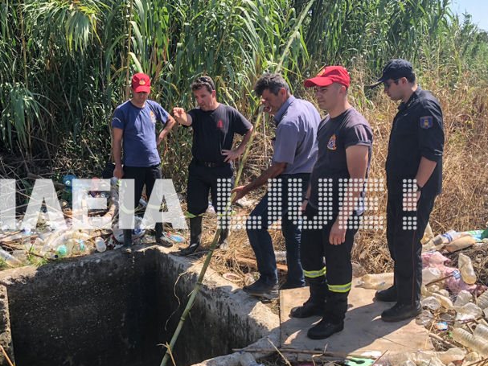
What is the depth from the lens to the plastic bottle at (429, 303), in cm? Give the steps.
Edge pixels: (421, 301), (441, 306)
Physical size parallel to the image plane: about 13.5 cm
Size in the image = sqrt((441 - 421)^2 + (306 - 301)^2) = 21 px
Focal length: about 480 px
Distance from the camera = focal length * physical size / size in the image = 480 * 13.5 / 21 = 308.6 cm
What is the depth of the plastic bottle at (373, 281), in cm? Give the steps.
Edge pixels: (352, 284), (393, 280)
Physical size parallel to the image plane: about 29.8 cm
Size in the image = sqrt((393 - 352)^2 + (284 - 280)^2) = 41 px
Distance from the camera = focal length * physical size / size in the image = 480 * 29.8 / 41 = 348.9 cm
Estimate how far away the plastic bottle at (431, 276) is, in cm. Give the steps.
Edge pixels: (421, 276), (441, 276)
Physical size parallel to the image plane: about 13.7 cm
Size in the image = 441 - 421 = 20 px
Distance from the camera = focal length * physical size / size in the image = 480 * 13.7 / 20 = 328.8 cm
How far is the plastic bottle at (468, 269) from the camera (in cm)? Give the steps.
Edge pixels: (460, 252), (471, 285)
Physical size parallel to the image plane: about 24.3 cm
Size in the image = sqrt((471 - 460)^2 + (285 - 252)^2) = 35 px
Distance from the camera = focal length * physical size / size in the image = 480 * 24.3 / 35 = 333.3 cm
